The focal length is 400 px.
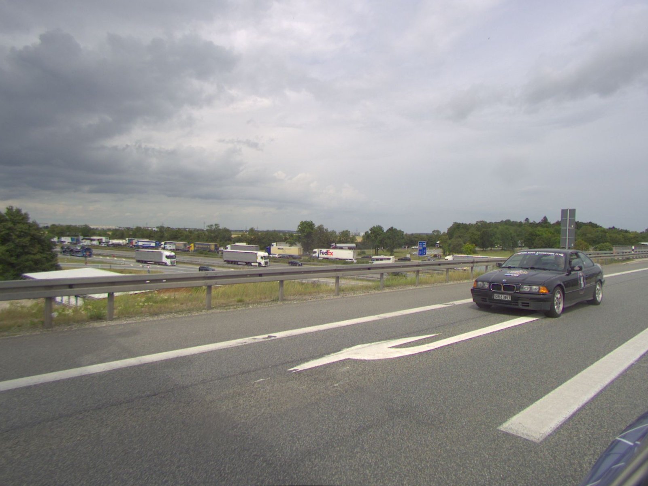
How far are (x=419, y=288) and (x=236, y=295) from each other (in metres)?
5.51

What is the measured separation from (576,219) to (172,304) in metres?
27.6

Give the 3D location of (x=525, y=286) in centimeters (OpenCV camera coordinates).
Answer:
(402, 84, 826)

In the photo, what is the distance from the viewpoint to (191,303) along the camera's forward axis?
10.00 metres

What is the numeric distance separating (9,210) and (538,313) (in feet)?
307

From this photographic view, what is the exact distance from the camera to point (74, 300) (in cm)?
999

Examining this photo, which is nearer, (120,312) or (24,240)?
(120,312)

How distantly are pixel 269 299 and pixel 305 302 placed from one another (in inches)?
48.5

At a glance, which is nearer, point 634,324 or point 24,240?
point 634,324

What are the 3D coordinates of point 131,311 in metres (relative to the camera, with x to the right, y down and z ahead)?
(-4.09, 1.40, 8.38)

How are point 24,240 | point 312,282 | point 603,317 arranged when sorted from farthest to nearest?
point 24,240
point 312,282
point 603,317

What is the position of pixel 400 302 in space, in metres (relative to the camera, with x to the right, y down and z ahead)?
(1.80, 1.35, 9.58)

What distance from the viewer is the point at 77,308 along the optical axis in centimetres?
944

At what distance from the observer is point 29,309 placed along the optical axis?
9.03 m

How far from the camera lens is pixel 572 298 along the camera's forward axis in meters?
8.78

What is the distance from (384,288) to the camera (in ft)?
41.9

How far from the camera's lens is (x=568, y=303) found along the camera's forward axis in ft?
28.4

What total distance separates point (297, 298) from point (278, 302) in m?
1.13

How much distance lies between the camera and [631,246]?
4058cm

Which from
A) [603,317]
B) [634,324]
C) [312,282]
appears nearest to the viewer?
[634,324]

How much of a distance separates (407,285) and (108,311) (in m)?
8.92

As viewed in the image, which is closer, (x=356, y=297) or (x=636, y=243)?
(x=356, y=297)

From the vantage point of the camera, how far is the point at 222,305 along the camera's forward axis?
900 cm
